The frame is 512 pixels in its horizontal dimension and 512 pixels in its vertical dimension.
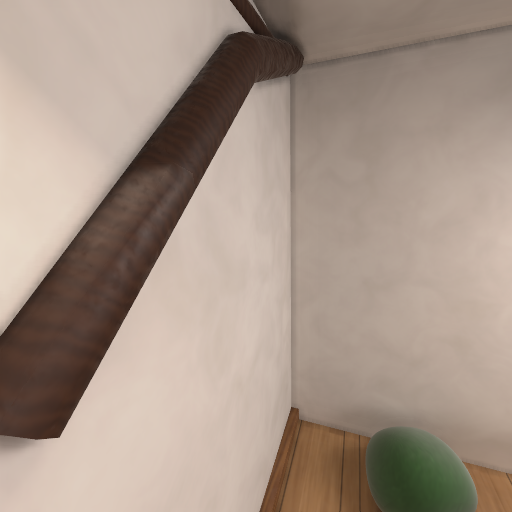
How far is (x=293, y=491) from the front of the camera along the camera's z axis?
1963mm

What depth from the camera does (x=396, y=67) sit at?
1708 mm

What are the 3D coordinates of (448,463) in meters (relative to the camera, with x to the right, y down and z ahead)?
(1.188, 1.280, 1.658)

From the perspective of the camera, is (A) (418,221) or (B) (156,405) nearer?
(B) (156,405)

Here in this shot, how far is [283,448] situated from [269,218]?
6.103 ft

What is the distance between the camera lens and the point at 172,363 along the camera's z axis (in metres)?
0.806

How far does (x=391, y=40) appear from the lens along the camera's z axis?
63.30 inches

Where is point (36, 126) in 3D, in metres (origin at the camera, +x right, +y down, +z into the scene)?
(-0.357, -0.211, 0.437)

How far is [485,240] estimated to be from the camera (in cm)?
175.3

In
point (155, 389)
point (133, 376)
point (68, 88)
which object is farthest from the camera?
point (155, 389)

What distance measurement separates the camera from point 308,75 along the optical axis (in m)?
1.888

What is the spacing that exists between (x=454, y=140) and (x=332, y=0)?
1098mm

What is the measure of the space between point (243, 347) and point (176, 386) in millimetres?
544

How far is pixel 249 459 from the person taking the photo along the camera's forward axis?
150.9 cm

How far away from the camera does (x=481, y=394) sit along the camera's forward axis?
1.973 metres

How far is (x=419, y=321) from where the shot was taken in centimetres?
200.6

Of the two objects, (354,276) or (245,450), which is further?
(354,276)

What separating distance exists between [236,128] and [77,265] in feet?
2.955

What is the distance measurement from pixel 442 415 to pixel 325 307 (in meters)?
1.213

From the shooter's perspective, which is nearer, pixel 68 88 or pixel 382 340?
pixel 68 88

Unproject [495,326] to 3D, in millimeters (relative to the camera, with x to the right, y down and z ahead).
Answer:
(1644, 484, 1844)

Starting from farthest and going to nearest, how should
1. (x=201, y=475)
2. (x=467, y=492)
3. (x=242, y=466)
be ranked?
1. (x=467, y=492)
2. (x=242, y=466)
3. (x=201, y=475)

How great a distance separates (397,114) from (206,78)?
58.52 inches
